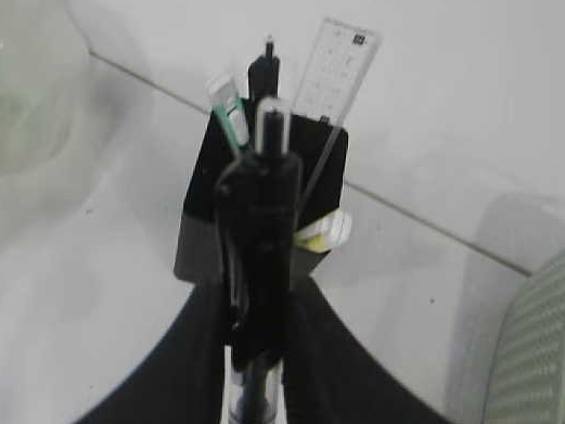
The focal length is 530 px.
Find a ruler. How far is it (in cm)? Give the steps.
Position in the image: (333, 82)
Edges: (307, 62), (361, 83)
Size in pixels = sqrt((361 - 307)^2 + (83 - 62)^2) = 58 px
Physical size ≈ 2.9 cm
Distance from the camera = focal length * physical size / size in pixels = 530 * 2.9 / 58 = 26.5 cm
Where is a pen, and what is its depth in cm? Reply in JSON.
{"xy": [257, 255], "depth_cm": 10.3}
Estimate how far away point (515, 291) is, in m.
0.372
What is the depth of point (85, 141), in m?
0.372
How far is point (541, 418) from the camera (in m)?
0.257
